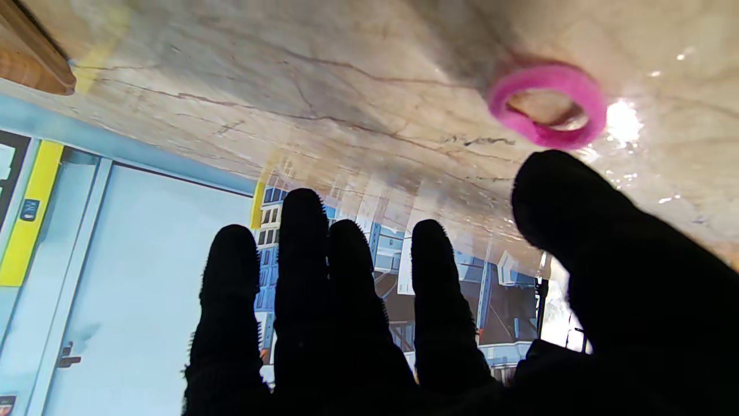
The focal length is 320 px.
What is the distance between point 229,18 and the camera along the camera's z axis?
10.6 centimetres

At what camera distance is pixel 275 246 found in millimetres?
442

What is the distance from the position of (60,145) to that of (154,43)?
0.920 ft

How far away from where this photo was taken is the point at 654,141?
116 millimetres

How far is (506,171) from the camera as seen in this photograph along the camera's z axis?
6.96 inches

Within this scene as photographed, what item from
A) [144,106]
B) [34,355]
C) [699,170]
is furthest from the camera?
[34,355]

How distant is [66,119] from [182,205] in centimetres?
13.4

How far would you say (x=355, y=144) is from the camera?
0.629ft

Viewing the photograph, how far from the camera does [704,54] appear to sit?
76 millimetres

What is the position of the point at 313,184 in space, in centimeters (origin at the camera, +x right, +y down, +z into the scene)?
(-6.1, -2.5, 34.6)

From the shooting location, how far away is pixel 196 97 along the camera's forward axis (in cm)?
18.0

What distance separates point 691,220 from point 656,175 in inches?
2.91

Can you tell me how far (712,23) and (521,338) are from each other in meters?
0.964

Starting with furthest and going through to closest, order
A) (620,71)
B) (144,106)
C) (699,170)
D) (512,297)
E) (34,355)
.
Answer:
(512,297), (34,355), (144,106), (699,170), (620,71)

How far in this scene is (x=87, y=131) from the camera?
1.046ft

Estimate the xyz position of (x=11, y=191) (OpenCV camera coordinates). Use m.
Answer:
(-0.335, -0.015, 0.289)

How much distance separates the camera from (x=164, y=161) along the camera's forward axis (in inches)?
14.39

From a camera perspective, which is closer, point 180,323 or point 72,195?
point 72,195

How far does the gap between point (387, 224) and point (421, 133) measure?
1.243 feet

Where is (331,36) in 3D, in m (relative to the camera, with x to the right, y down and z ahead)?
(-0.012, -0.056, 0.103)

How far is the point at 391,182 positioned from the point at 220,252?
6.53 inches

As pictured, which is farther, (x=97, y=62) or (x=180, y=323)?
(x=180, y=323)

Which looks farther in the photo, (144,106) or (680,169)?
(144,106)
